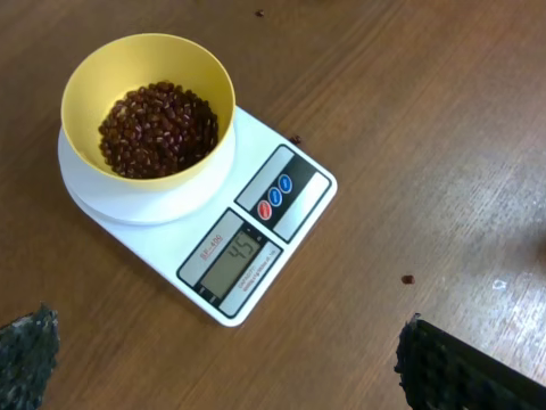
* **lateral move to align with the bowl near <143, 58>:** Left: 7.0 cm
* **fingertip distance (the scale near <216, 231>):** 19.6 cm
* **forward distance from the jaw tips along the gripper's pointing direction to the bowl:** 23.8 cm
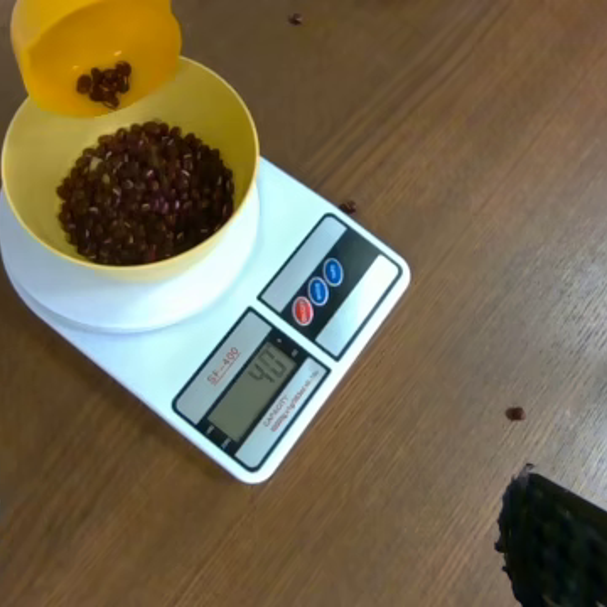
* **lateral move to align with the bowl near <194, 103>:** Left: 3.2 cm
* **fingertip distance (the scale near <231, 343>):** 19.6 cm
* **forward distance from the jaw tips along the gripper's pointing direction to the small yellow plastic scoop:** 15.0 cm
